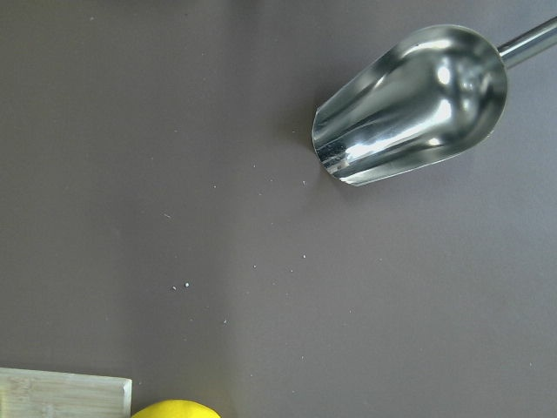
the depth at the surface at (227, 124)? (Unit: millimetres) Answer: Around 341 millimetres
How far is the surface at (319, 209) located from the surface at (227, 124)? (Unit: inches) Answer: Around 4.2 inches
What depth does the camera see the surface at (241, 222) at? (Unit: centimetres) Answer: Around 34.5 centimetres
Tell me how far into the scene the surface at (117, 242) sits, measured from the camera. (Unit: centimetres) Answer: Around 34.4 centimetres
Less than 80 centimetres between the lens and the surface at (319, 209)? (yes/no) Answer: Yes
